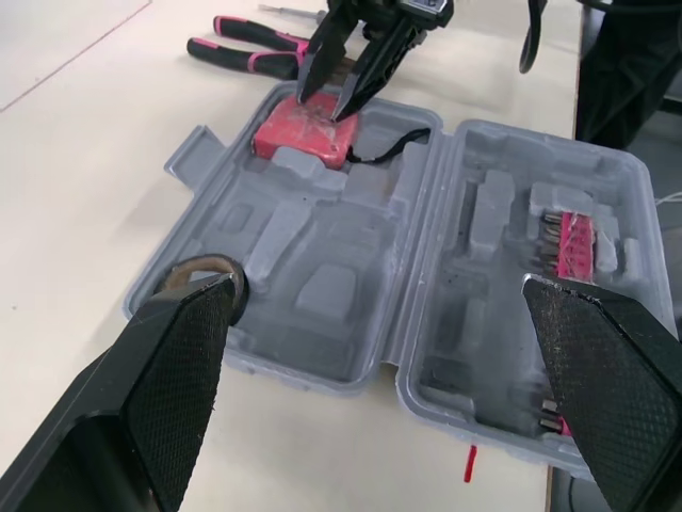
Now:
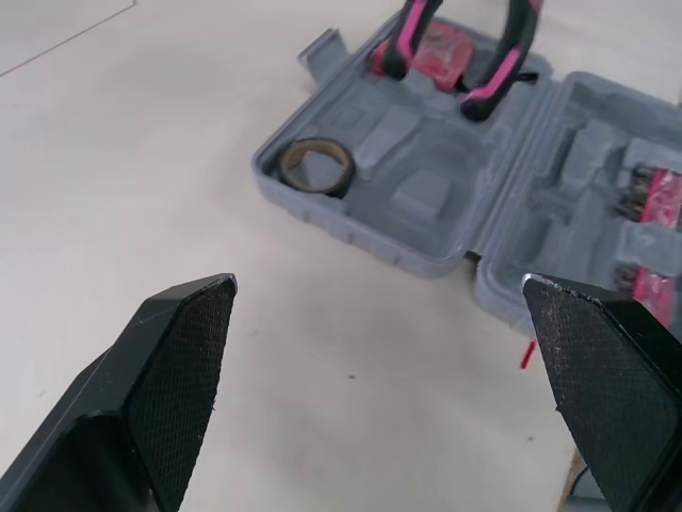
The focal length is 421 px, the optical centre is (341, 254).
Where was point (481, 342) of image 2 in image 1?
[415, 465]
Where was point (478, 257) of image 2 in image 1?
[395, 368]
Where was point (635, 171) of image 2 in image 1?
[543, 218]
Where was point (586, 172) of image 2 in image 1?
[494, 232]
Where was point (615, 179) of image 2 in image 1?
[525, 231]
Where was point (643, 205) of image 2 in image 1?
[556, 257]
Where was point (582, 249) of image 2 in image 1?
[505, 321]
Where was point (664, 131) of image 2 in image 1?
[562, 166]
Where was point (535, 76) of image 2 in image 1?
[427, 131]
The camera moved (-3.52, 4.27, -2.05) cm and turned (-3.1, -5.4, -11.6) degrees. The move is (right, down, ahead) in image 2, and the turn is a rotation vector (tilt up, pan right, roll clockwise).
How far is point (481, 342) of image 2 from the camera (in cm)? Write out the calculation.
Match in image 1: (415, 465)
Lens distortion: small
Corrected for the turn = (415, 465) rotated by (3.1, 5.4, 11.6) degrees = (412, 455)
Shift in y = 455 - 342 = 113 px
Pixels from centre = 455 - 254 = 201 px
Depth = (focal length × move down - pixels from centre × move ahead) / shift = (421 × 4.27 - 201 × (-2.05)) / 113 = (1797.67 - (-412.05)) / 113 = 2209.72 / 113 = 19.6 cm
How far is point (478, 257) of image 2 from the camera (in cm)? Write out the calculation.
Match in image 1: (395, 368)
Lens distortion: small
Corrected for the turn = (395, 368) rotated by (3.1, 5.4, 11.6) degrees = (413, 358)
Shift in y = 358 - 257 = 101 px
Pixels from centre = 358 - 254 = 104 px
Depth = (focal length × move down - pixels from centre × move ahead) / shift = (421 × 4.27 - 104 × (-2.05)) / 101 = (1797.67 - (-213.2)) / 101 = 2010.87 / 101 = 19.9 cm
